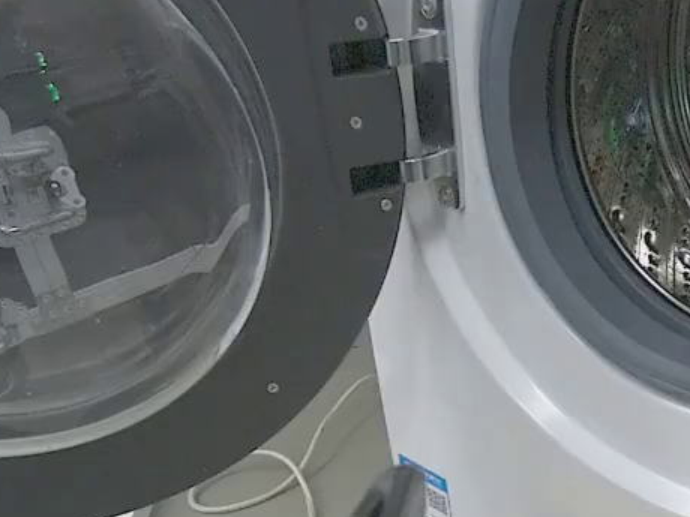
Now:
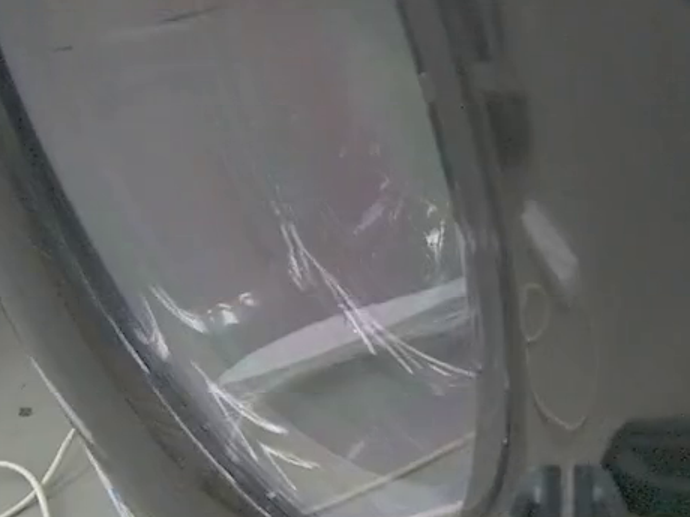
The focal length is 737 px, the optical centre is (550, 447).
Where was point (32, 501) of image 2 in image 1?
[293, 482]
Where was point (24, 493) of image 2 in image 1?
[285, 476]
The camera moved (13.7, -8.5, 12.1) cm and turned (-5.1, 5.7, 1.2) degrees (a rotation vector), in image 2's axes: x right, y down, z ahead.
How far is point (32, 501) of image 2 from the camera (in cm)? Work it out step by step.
Match in image 1: (293, 482)
Lens distortion: too large to triangulate
Depth by eye: about 78.1 cm
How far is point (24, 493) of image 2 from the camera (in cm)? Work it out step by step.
Match in image 1: (285, 476)
Lens distortion: too large to triangulate
Depth by eye: about 79.3 cm
